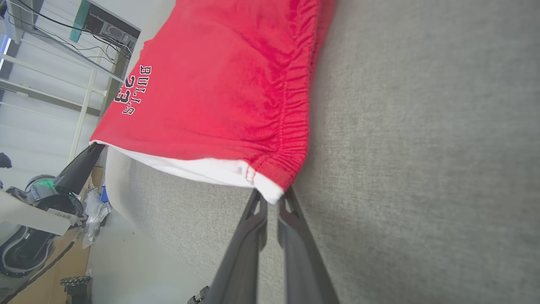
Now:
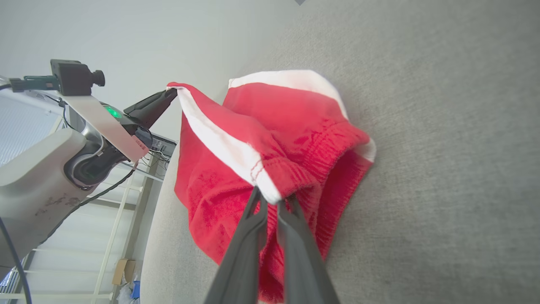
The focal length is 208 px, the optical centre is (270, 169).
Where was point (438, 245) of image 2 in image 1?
[474, 52]
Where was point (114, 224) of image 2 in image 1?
[77, 128]
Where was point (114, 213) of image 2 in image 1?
[76, 117]
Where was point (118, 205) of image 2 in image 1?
[79, 108]
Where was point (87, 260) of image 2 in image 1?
[49, 162]
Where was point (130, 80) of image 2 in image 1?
out of view
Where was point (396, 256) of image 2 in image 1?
[417, 74]
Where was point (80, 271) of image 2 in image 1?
[43, 173]
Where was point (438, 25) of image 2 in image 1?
out of view
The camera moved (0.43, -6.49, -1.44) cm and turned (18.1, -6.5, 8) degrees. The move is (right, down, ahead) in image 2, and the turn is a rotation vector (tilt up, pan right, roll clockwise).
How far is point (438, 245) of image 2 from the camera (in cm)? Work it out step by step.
Match in image 1: (474, 52)
Lens distortion: too large to triangulate
Depth by eye ~ 9.1 cm
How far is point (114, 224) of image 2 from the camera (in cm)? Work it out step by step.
Match in image 1: (77, 128)
Lens distortion: too large to triangulate
Depth by eye ~ 188.6 cm
